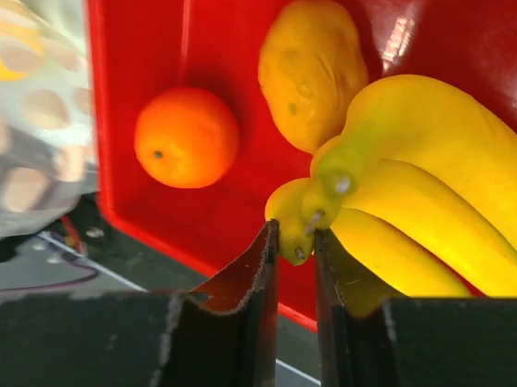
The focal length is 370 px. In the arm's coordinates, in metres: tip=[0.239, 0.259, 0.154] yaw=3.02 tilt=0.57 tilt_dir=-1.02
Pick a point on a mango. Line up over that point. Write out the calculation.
Mango: pixel (309, 68)
Going straight down, the gripper lands at: (368, 128)
Error right in the image ≈ -0.025 m
Error up in the image ≈ 0.049 m
Image right, in the arm's axes = (cos(yaw), sin(yaw)) = (cos(3.02), sin(3.02)) = (-0.993, 0.121)
Image up, in the arm's axes = (-sin(yaw), cos(yaw)) = (-0.121, -0.993)
Move = error right × image right + error up × image up = -0.025 × (-0.993, 0.121) + 0.049 × (-0.121, -0.993) = (0.019, -0.052) m
New position = tip + move = (0.239, 0.259) + (0.019, -0.052) = (0.258, 0.207) m
Distance to move = √(0.019² + (-0.052)²) = 0.055 m
Lined up to begin with (within 0.02 m)? 0.055 ≥ 0.02, so no
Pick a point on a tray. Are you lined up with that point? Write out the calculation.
Tray: pixel (138, 36)
Going straight down, the gripper lands at: (368, 128)
Error right in the image ≈ -0.154 m
Error up in the image ≈ 0.063 m
Image right, in the arm's axes = (cos(yaw), sin(yaw)) = (cos(3.02), sin(3.02)) = (-0.993, 0.121)
Image up, in the arm's axes = (-sin(yaw), cos(yaw)) = (-0.121, -0.993)
Move = error right × image right + error up × image up = -0.154 × (-0.993, 0.121) + 0.063 × (-0.121, -0.993) = (0.145, -0.081) m
New position = tip + move = (0.239, 0.259) + (0.145, -0.081) = (0.384, 0.178) m
Distance to move = √(0.145² + (-0.081)²) = 0.166 m
Lined up (within 0.02 m)? 0.166 ≥ 0.02, so no
